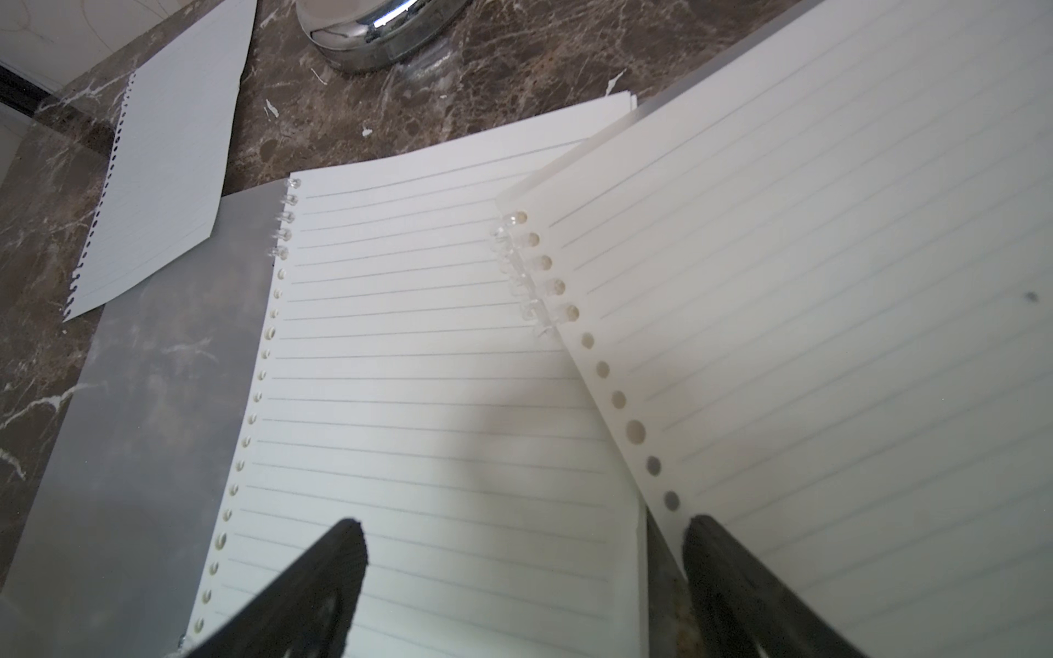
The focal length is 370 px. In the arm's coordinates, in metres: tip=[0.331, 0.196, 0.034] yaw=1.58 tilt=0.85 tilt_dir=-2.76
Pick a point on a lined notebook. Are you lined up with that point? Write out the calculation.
Lined notebook: pixel (795, 243)
Spot straight below the gripper: (553, 523)
Offset right in the picture ≈ 0.078 m
Offset up in the picture ≈ 0.077 m
Picture right, in the arm's axes = (cos(yaw), sin(yaw)) = (cos(1.58), sin(1.58)) = (-0.009, 1.000)
Picture up, in the arm's axes = (-sin(yaw), cos(yaw)) = (-1.000, -0.009)
Move = offset right × picture right + offset up × picture up = 0.078 × (-0.009, 1.000) + 0.077 × (-1.000, -0.009) = (-0.078, 0.077) m
Goal = tip + move = (0.331, 0.196) + (-0.078, 0.077) = (0.253, 0.273) m
Distance to move = √((-0.078)² + 0.077²) = 0.110 m
Lined up (within 0.02 m)? 0.110 ≥ 0.02, so no
